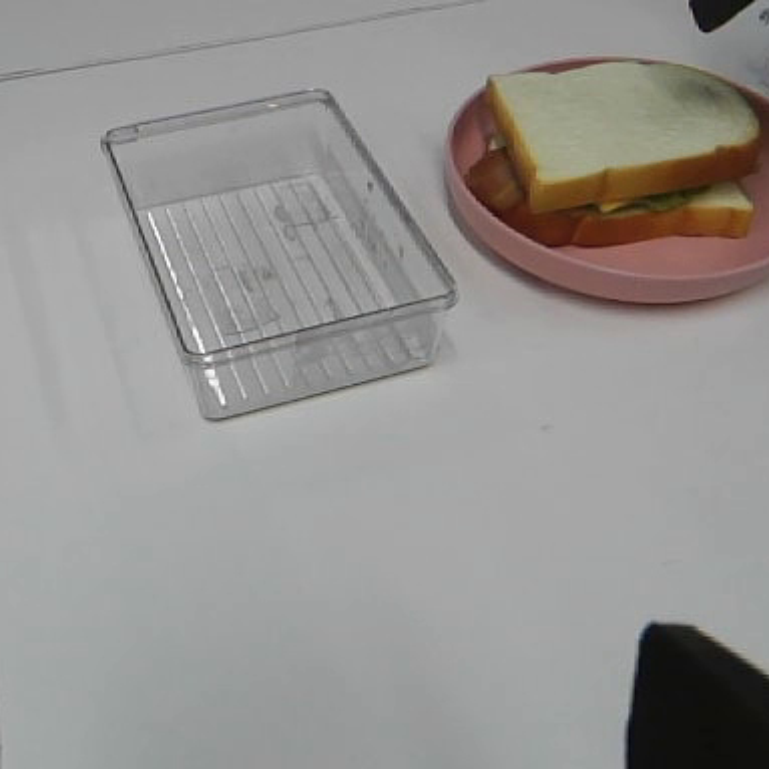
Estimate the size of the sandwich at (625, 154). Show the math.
True span ≈ 14.4 cm
Opposite edges: (486, 154), (757, 154)
Span in the image = 757 - 486 = 271 px
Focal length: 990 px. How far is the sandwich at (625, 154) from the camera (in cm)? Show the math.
Distance = focal length * true span / span in the image = 990 * 14.4 / 271 = 52.6 cm
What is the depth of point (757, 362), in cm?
49.9
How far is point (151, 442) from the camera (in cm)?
46.5
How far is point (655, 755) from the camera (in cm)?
11.4
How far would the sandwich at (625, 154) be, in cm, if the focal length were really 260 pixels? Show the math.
Distance = focal length * true span / span in the image = 260 * 14.4 / 271 = 13.8 cm
